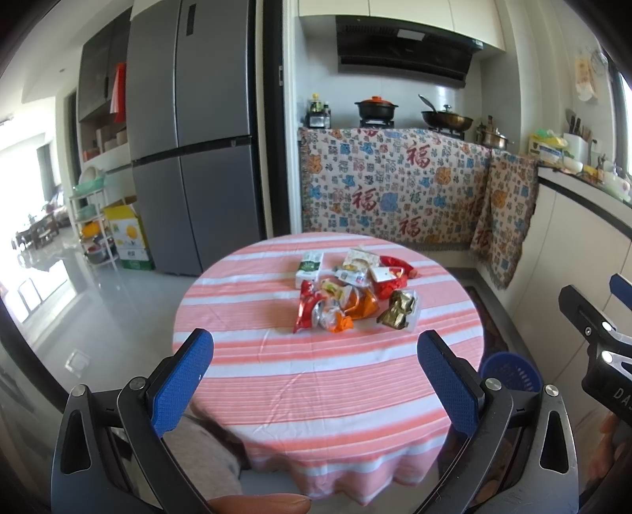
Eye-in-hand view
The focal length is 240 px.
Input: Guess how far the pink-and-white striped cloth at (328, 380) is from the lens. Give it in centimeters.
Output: 33
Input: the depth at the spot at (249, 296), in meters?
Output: 0.50
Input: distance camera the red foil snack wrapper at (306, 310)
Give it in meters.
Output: 0.39
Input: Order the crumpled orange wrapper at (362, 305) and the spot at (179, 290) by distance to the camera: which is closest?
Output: crumpled orange wrapper at (362, 305)
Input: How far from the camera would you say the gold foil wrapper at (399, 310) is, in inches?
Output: 15
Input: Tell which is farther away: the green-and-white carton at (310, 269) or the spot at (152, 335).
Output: spot at (152, 335)
